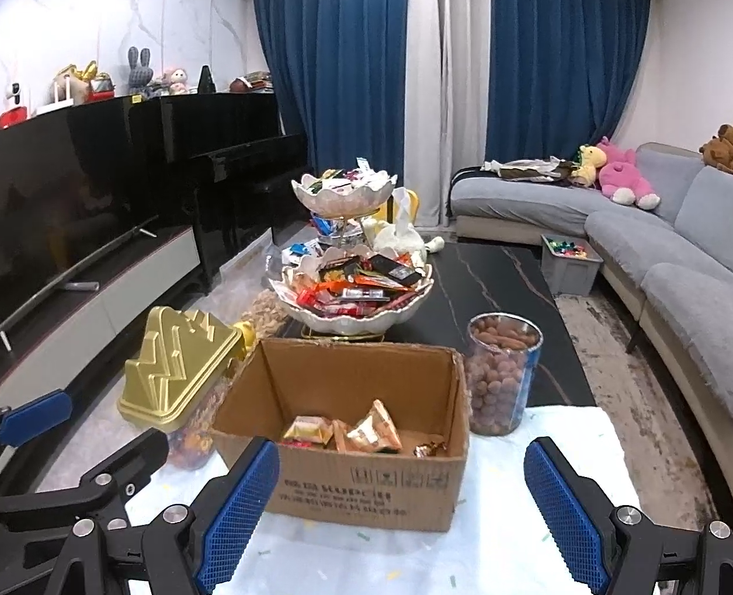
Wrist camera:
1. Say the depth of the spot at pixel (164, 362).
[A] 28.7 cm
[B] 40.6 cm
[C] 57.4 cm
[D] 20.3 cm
[B]
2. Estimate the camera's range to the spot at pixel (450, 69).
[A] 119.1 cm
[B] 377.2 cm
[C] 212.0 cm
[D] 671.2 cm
[C]
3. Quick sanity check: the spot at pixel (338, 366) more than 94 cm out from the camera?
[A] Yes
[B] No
[B]
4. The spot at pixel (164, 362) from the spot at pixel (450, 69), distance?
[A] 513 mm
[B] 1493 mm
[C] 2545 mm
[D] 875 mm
[C]
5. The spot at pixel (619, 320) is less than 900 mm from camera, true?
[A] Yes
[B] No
[B]
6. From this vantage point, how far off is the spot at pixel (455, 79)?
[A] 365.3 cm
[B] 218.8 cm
[B]
